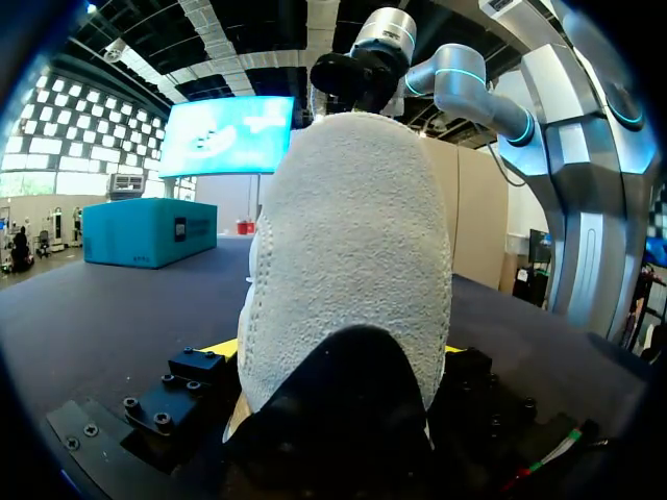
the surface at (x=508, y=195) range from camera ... 2.081 metres.
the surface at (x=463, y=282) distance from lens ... 0.371 metres.
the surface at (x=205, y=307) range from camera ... 0.209 metres.
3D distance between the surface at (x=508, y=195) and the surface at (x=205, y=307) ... 3.151 metres.
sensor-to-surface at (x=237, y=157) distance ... 1.361 metres.
